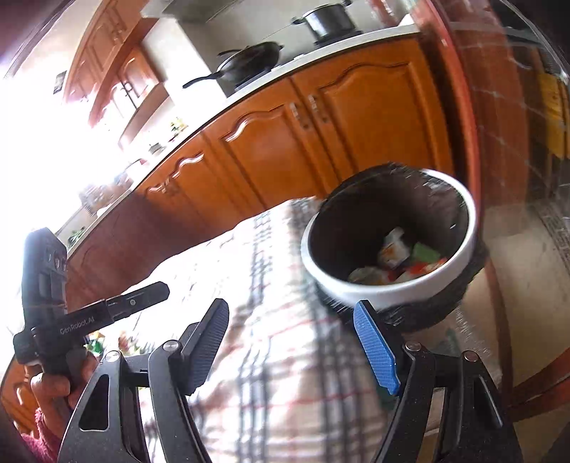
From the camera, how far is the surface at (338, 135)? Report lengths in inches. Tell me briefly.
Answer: About 25.1 inches.
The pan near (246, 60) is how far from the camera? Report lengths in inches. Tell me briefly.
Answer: Roughly 25.2 inches.
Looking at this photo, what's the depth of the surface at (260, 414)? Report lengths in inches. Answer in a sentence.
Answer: The depth is 5.3 inches.
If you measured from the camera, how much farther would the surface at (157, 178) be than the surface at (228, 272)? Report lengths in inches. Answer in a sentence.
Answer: The gap is 27.4 inches.
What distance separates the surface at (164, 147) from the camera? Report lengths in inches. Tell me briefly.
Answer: 53.2 inches, roughly.
